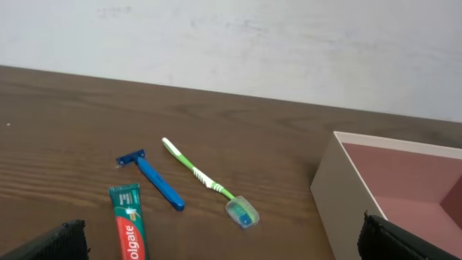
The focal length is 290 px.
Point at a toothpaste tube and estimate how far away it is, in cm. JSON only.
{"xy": [124, 194], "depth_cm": 31.9}
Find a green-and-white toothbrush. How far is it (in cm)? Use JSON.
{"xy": [242, 211], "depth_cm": 31.8}
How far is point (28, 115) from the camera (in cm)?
44.3
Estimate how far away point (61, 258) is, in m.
0.080
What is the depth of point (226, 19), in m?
0.548
